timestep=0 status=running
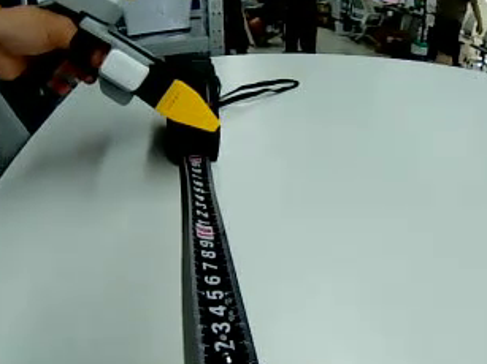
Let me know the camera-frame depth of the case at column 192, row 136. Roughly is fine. That's 27 cm.
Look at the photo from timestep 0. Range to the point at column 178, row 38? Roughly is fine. The camera is 105 cm from the point at column 178, row 38.
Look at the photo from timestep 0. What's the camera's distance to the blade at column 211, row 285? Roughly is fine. It's about 15 cm away.
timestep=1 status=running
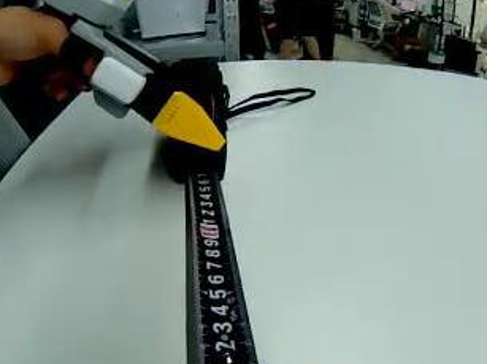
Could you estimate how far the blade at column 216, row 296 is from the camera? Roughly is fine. 15 cm, roughly.
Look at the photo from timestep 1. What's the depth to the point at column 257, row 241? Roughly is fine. Maybe 20 cm.
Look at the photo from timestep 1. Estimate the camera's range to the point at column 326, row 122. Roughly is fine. I'd estimate 36 cm.
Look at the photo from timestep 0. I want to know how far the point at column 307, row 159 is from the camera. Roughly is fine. 29 cm, roughly.
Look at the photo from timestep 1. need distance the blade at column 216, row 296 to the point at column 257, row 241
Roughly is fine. Around 6 cm.
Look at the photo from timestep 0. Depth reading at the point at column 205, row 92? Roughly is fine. Around 26 cm.
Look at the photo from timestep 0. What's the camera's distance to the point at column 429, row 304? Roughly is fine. It's 16 cm away.
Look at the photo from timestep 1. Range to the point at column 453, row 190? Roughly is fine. It's 25 cm away.
